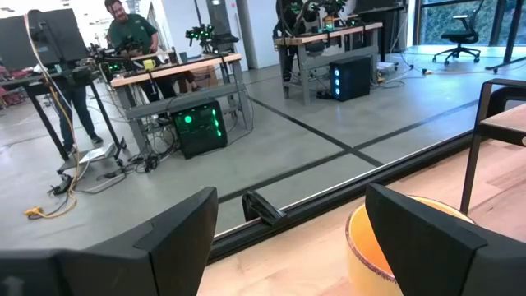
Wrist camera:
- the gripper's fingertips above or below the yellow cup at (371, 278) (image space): above
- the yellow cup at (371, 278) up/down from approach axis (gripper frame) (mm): 77 down
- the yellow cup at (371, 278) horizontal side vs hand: right
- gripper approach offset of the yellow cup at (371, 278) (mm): 33
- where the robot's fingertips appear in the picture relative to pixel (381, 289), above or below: above
